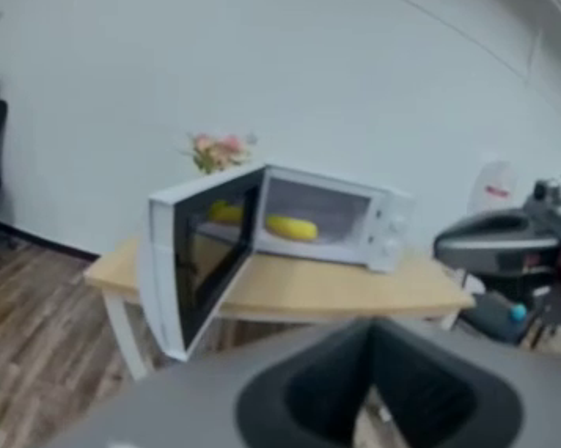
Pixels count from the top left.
[INFO] more distant of the surface at 195,216 / the surface at 409,11: the surface at 409,11
[INFO] more distant of the surface at 346,154 / the surface at 223,274: the surface at 346,154
[INFO] the surface at 242,77 distance from the surface at 409,11: 111.4 centimetres
[INFO] 3D distance between the surface at 195,216 and the surface at 440,79: 164.9 centimetres
[INFO] the surface at 440,79 observed depth: 111.9 centimetres
